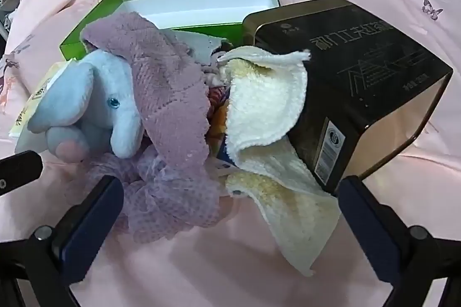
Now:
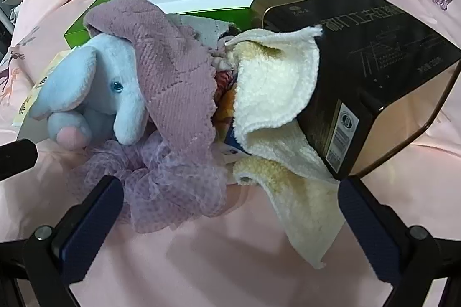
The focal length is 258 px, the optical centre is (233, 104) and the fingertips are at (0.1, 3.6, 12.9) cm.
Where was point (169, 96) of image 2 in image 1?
[165, 115]
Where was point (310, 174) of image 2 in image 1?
[299, 187]
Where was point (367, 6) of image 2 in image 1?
[357, 22]
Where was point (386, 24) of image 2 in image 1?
[374, 41]
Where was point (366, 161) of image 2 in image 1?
[356, 172]
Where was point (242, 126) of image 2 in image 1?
[234, 144]
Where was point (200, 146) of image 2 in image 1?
[195, 162]
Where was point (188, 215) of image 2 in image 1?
[183, 226]
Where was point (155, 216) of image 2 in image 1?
[153, 227]
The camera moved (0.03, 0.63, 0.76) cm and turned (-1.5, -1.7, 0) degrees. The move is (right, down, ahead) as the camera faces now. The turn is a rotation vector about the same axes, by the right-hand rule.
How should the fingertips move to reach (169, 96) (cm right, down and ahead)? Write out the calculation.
Match in image 1: (165, 115)
Lens distortion: small
Corrected for the turn = (165, 115) rotated by (1.5, 1.7, 0) degrees = (173, 108)
Disparity in y = 108 - 96 = 12 px
Pixels from centre = 108 - 104 = 4 px
Depth = (focal length * move down - pixels from centre * move ahead) / disparity = (258 * 0.63 - 4 * 0.76) / 12 = (162.54 - 3.04) / 12 = 159.5 / 12 = 13.3 cm
Right of the camera = (x - centre x) * depth / focal length = (169 - 233) * 13.3 / 258 = -3.3 cm
Down from the camera = (y - centre y) * depth / focal length = (96 - 104) * 13.3 / 258 = -0.4 cm
From the fingertips = (right, down, depth) - fingertips = (-3.3, -0.4, 13.3) - (0.1, 3.6, 12.9) = (-3.4, -4.0, 0.4) cm
Between the fingers? no
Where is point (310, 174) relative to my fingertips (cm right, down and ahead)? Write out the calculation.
Match in image 1: (299, 187)
Lens distortion: small
Corrected for the turn = (299, 187) rotated by (1.5, 1.7, 0) degrees = (307, 180)
Disparity in y = 180 - 174 = 6 px, too small to triangulate
Depth ≈ 14.5 cm
Right of the camera ≈ 4.6 cm
Down from the camera ≈ 4.2 cm
From the fingertips = (right, down, depth) - fingertips = (4.6, 4.2, 14.5) - (0.1, 3.6, 12.9) = (4.5, 0.6, 1.6) cm
Between the fingers? maybe
